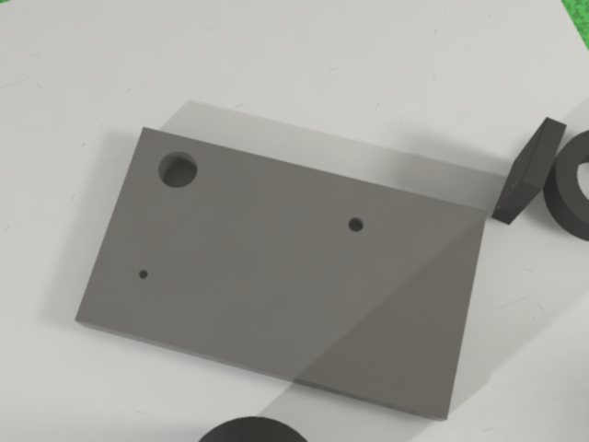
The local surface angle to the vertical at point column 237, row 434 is 25°.
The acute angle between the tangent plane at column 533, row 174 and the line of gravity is 90°.
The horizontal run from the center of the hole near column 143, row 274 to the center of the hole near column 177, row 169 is 5.3 centimetres.
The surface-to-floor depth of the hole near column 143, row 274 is 0.4 centimetres.
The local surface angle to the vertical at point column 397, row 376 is 90°.
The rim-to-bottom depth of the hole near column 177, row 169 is 1.4 centimetres.
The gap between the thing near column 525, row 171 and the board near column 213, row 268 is 0.6 centimetres.
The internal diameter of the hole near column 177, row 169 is 1.9 centimetres.
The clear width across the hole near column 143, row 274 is 0.4 centimetres.
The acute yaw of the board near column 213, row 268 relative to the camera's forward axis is 76°.
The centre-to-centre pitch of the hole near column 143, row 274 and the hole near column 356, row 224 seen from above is 10.0 centimetres.
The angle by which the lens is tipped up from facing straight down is 18°.
